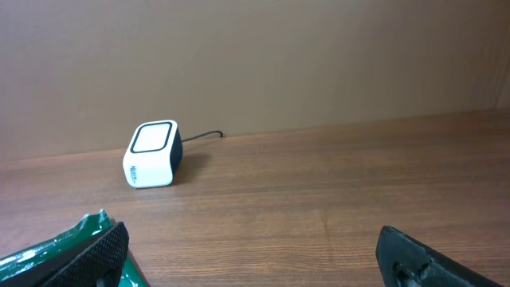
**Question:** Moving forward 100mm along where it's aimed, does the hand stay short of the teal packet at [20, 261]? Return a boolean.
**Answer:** true

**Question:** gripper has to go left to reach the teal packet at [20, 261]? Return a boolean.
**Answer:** true

